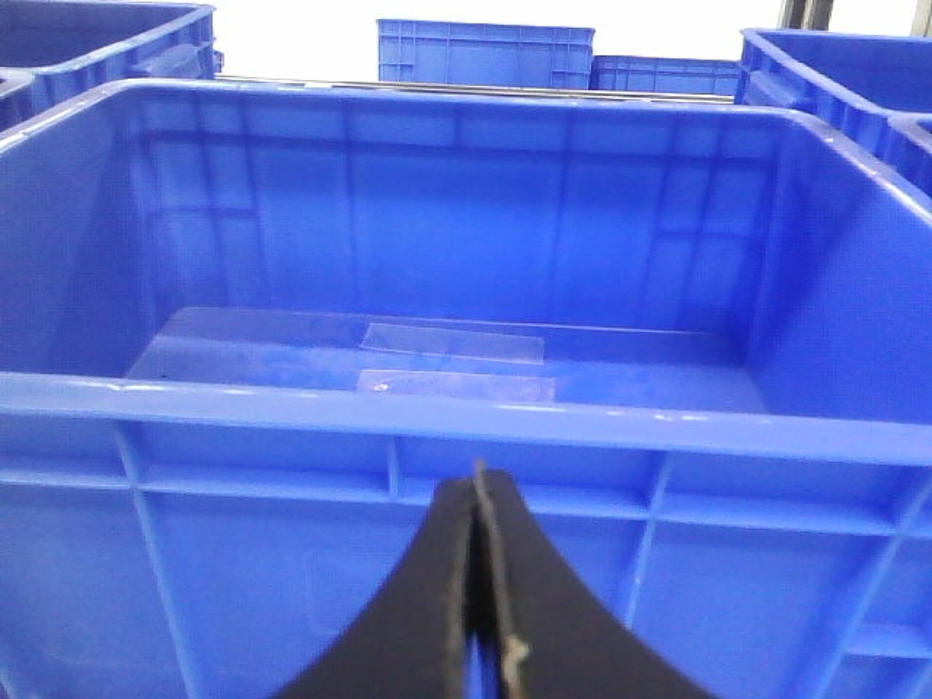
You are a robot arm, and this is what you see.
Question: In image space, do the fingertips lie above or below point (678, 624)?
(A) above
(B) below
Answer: A

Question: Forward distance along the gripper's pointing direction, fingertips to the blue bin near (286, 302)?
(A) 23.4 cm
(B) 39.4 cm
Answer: B

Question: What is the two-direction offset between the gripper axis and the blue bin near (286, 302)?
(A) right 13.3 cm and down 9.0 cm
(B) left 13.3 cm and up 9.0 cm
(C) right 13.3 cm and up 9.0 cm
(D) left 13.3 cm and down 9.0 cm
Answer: D

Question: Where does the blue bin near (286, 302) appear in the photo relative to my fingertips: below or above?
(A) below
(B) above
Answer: B

